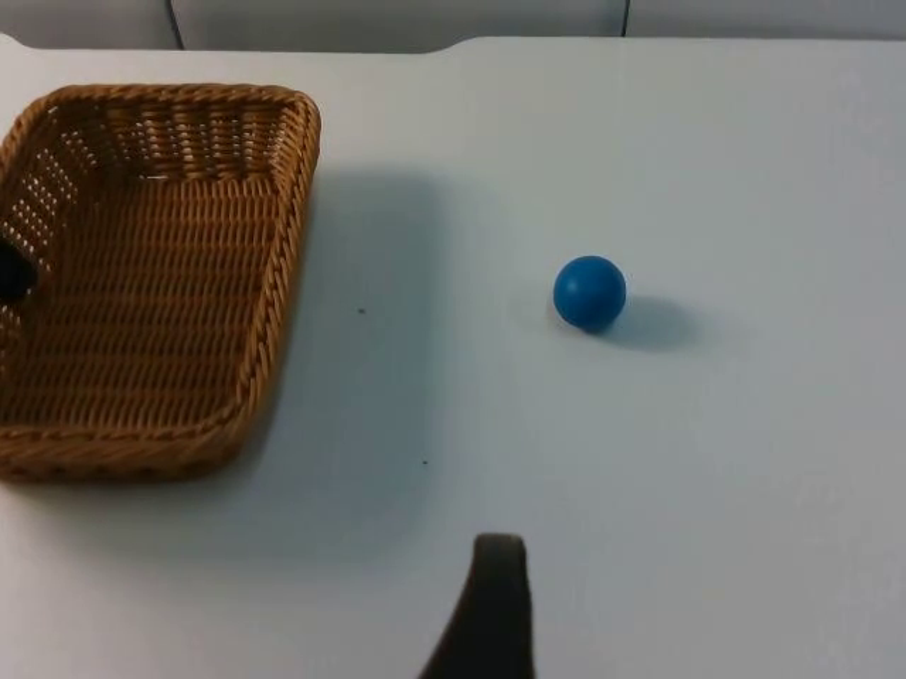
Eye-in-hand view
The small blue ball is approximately 4.3 cm in width.
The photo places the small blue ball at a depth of 49.5 cm.
